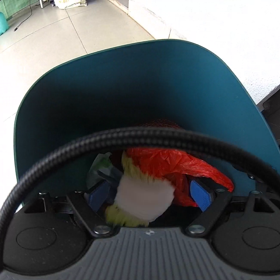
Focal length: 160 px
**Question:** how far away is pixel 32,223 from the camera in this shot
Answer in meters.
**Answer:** ~0.055 m.

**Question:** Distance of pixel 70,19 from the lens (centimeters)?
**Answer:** ~60.9 cm.

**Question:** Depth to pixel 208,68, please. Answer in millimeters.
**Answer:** ~107 mm.

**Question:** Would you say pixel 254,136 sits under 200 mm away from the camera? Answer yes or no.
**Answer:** Yes.

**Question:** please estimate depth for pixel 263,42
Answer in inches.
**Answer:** ~8.2 in.

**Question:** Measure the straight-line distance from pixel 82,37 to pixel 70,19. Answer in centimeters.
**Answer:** ~27.2 cm.

